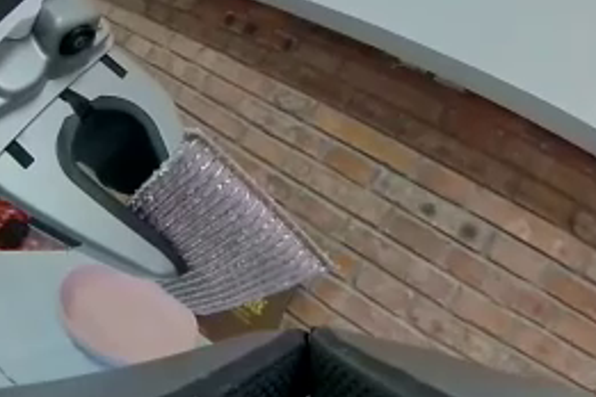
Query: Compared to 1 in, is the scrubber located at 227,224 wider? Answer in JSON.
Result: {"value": true}
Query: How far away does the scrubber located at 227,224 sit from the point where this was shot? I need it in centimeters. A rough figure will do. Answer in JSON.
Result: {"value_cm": 15}
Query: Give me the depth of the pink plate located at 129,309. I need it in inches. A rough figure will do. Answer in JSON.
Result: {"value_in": 22}
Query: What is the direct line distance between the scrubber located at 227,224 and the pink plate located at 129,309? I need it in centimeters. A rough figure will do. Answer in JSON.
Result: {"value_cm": 56}
